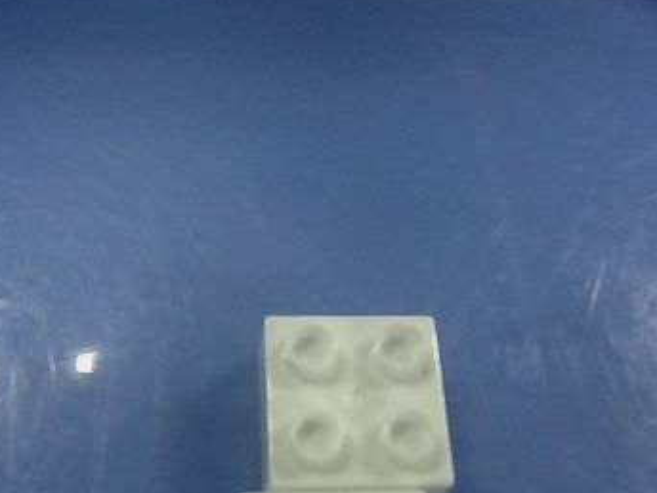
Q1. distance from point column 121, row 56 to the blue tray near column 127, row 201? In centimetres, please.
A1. That's roughly 4.2 cm.

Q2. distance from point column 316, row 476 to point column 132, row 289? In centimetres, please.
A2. That's roughly 6.1 cm.

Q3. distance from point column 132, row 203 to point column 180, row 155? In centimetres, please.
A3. That's roughly 1.7 cm.

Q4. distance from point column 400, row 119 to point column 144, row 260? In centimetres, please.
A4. That's roughly 7.2 cm.

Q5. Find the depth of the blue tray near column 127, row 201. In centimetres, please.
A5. The blue tray near column 127, row 201 sits about 19.5 cm away.

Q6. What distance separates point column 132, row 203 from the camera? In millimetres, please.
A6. Roughly 195 mm from the viewpoint.

